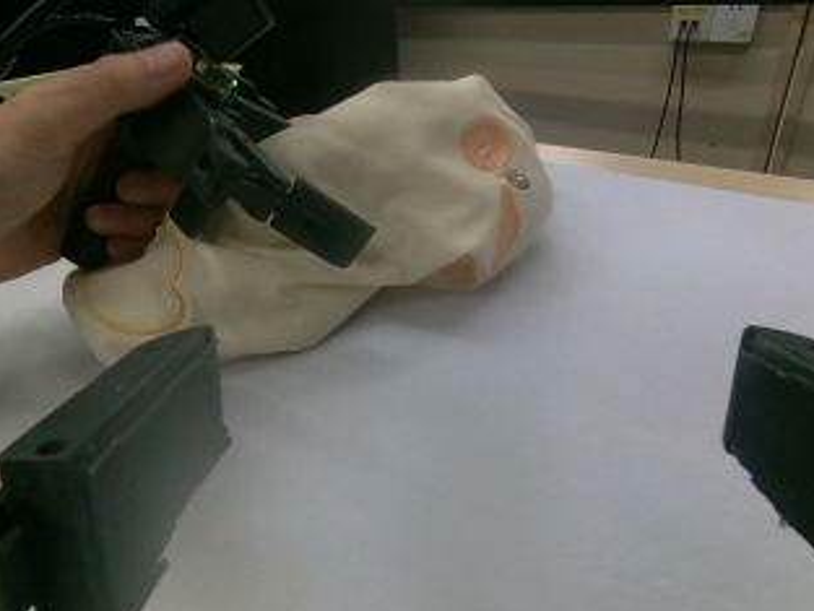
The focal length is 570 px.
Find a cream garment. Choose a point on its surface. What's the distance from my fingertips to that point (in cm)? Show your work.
Where the fingertips would meet: pixel (465, 344), depth ≈ 11.2 cm
Cream garment: pixel (414, 152), depth ≈ 25.6 cm
Ahead = object depth - fingertip depth = 25.6 - 11.2 = 14.4 cm
Right of the fingertips ≈ -1.1 cm
Down from the fingertips ≈ -7.9 cm
Distance = √(ahead² + right² + down²) = √(14.4² + (-1.1)² + (-7.9)²) = 16.5 cm
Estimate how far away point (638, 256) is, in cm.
32.0
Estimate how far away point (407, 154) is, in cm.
25.5
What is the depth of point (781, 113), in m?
1.281
